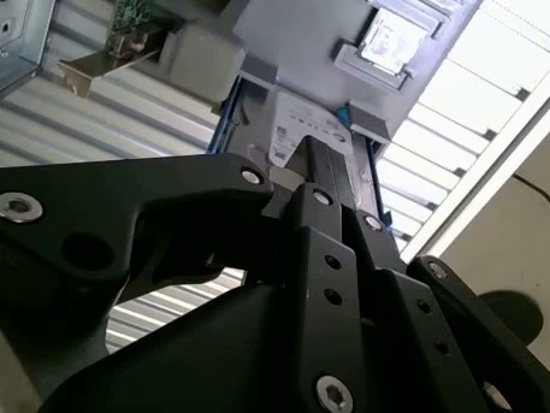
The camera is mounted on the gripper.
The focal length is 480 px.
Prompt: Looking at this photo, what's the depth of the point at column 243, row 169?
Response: 115 mm

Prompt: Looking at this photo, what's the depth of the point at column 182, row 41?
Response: 206 mm

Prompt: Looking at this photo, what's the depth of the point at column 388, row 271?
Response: 100 mm

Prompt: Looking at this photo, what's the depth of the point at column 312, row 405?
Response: 60 mm

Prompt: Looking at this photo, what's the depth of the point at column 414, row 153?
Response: 389 mm

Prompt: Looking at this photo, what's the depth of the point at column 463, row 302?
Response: 107 mm

